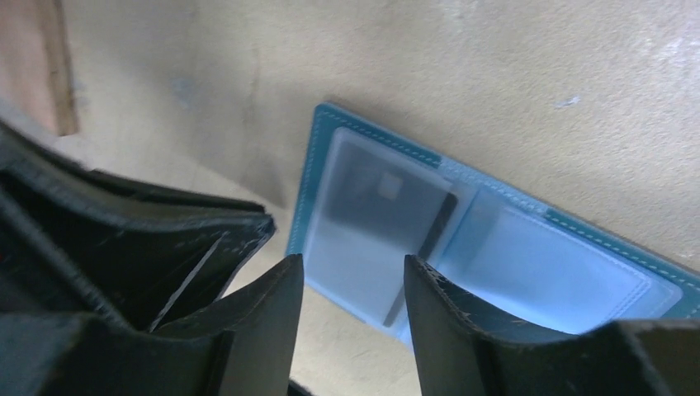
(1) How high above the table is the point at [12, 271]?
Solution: About 11.7 centimeters.
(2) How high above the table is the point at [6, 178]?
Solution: About 11.1 centimeters.
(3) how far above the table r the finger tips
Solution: About 3.1 centimeters.
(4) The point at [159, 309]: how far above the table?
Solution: About 8.4 centimeters.
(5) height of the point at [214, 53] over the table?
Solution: About 0.0 centimeters.
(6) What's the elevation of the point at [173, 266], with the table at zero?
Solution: About 7.4 centimeters.
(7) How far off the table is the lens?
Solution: About 13.8 centimeters.
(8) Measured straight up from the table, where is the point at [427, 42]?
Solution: About 0.0 centimeters.
